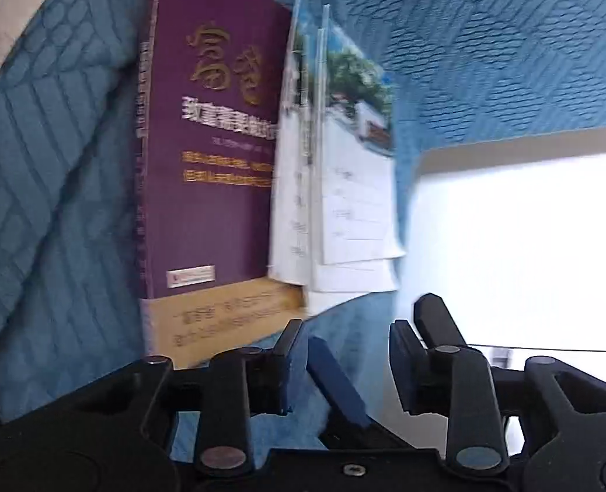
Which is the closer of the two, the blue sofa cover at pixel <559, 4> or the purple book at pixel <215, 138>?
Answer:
The purple book
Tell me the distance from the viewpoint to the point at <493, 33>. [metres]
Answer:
About 0.330 metres
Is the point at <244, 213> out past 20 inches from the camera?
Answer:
No
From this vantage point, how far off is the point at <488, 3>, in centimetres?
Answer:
About 30.3 centimetres
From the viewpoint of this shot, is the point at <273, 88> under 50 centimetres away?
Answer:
Yes
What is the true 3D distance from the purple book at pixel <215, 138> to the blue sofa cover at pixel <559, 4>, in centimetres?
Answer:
About 30.3 centimetres
